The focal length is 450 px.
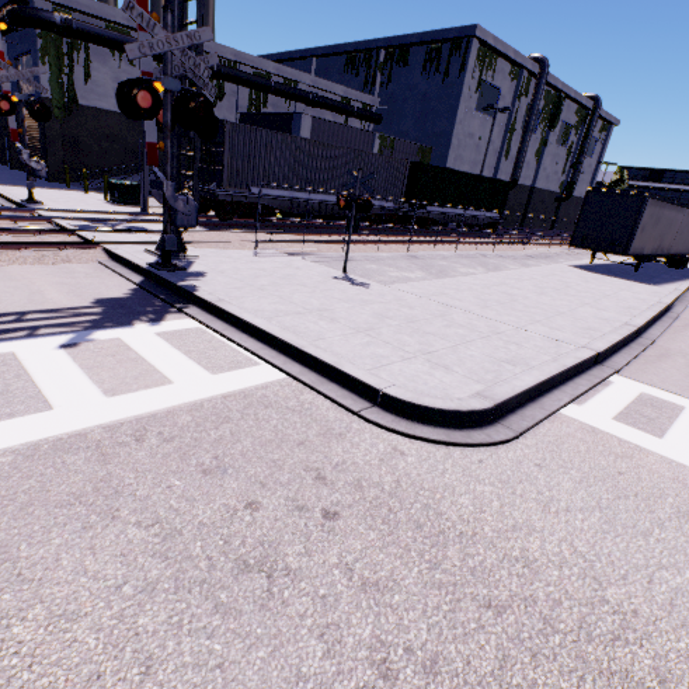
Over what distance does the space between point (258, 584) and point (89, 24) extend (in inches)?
1373

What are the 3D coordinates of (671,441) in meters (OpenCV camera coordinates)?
(4.44, 1.34, 6.37)

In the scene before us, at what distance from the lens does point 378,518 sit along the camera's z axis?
12.9ft

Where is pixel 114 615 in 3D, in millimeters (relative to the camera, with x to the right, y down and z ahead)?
(-1446, 1702, 2682)

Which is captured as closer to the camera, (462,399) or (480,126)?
(462,399)

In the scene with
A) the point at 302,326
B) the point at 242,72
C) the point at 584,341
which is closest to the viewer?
the point at 302,326

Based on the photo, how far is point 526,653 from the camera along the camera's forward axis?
2952 mm

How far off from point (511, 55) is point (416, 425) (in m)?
48.4

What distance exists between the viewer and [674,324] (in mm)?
14153

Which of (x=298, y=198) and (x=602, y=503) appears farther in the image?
(x=298, y=198)

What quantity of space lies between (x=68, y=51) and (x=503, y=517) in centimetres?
3574

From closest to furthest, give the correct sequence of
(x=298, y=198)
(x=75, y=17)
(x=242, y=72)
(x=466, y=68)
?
1. (x=298, y=198)
2. (x=75, y=17)
3. (x=242, y=72)
4. (x=466, y=68)

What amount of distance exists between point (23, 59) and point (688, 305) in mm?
41630

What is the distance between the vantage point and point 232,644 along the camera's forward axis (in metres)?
2.65

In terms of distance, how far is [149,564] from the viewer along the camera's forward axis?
10.1 feet

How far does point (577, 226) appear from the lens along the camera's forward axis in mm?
23177

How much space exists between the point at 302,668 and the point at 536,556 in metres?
2.23

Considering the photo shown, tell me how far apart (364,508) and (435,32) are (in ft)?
153

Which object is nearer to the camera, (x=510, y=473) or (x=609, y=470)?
(x=510, y=473)

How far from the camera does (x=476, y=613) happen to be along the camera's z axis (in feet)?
10.4

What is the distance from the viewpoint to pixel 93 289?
8970mm

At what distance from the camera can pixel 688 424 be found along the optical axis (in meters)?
7.02

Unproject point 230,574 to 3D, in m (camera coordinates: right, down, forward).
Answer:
(-0.82, 1.65, 3.11)
